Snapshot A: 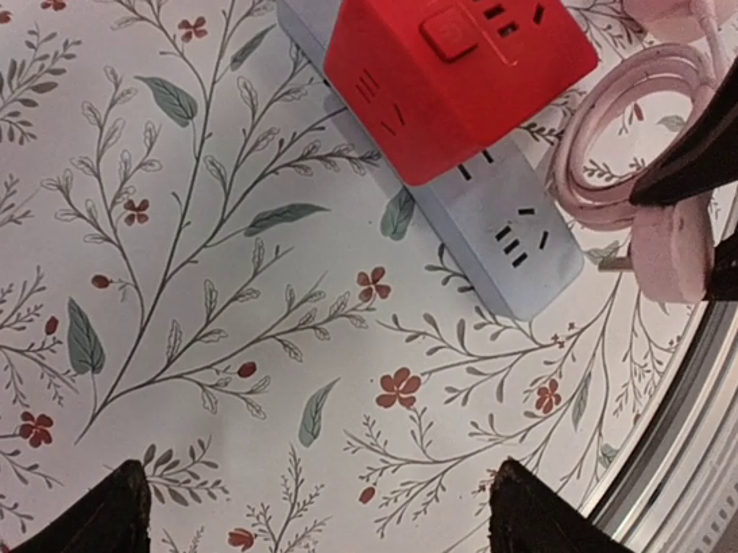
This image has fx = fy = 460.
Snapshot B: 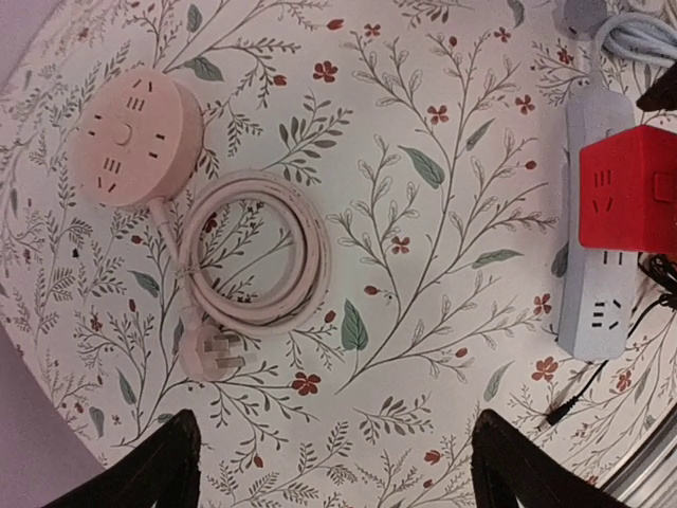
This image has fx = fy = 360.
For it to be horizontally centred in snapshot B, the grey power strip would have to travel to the left.
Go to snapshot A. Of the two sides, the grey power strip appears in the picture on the right.
